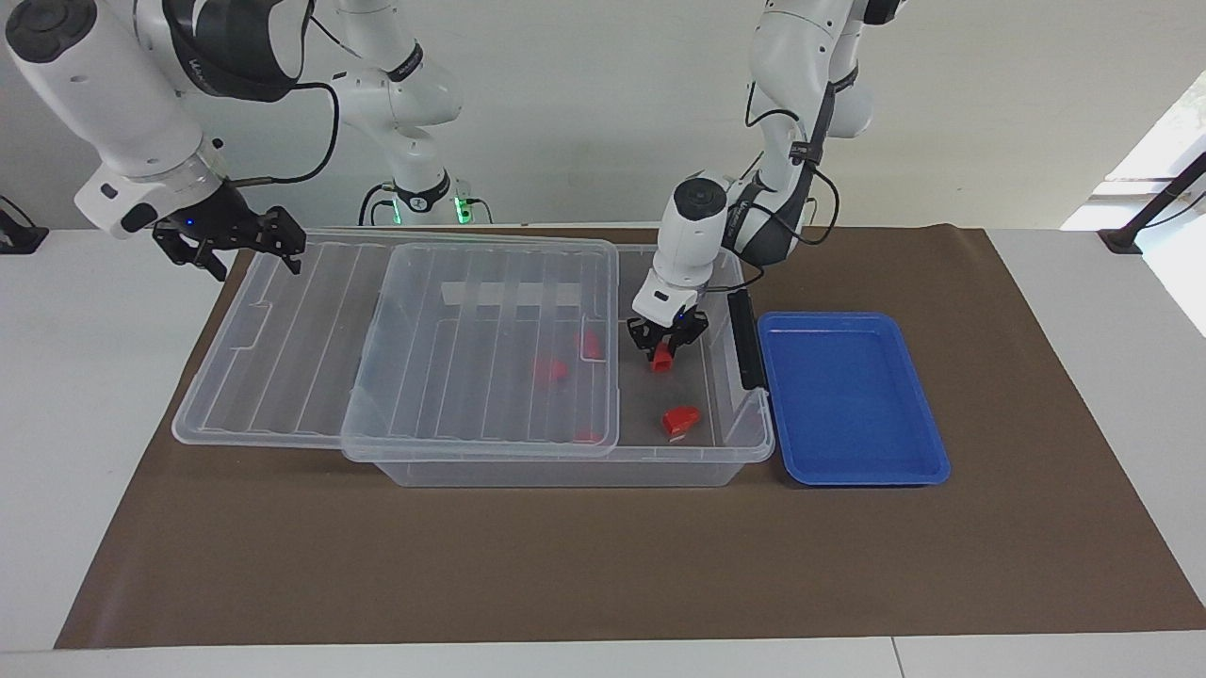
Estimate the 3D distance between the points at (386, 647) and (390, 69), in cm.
93.5
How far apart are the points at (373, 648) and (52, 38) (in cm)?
73.3
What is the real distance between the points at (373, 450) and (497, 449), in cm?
16.2
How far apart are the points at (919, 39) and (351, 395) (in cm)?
169.9
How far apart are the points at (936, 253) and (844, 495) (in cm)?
62.5
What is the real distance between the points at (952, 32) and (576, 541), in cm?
165.3
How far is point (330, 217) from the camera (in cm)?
199.5
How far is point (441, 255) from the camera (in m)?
0.951
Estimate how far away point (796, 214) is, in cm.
79.0
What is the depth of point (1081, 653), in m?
0.790
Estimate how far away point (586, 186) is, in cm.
194.6
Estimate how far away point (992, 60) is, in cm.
163.1
